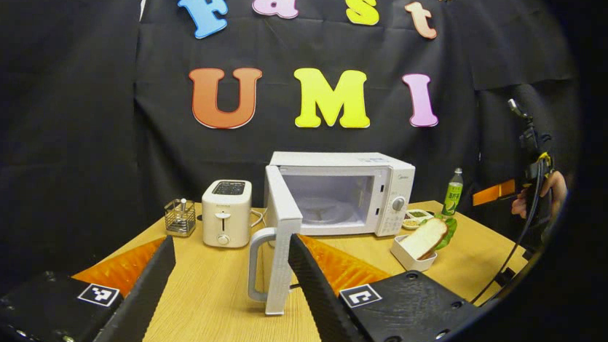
Question: Distance of the point at column 202, row 133 from the lens? Answer in mm. Roughly is fine. Answer in JSON.
Answer: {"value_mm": 852}

Question: Given the point at column 231, row 237 and the point at column 245, row 305, return the one farther from the camera. Answer in JSON.
Answer: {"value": "point at column 231, row 237"}

Question: Taking 2000 mm as the threshold, is the point at column 143, row 124 beyond it from the camera? Answer in JSON.
Answer: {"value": false}

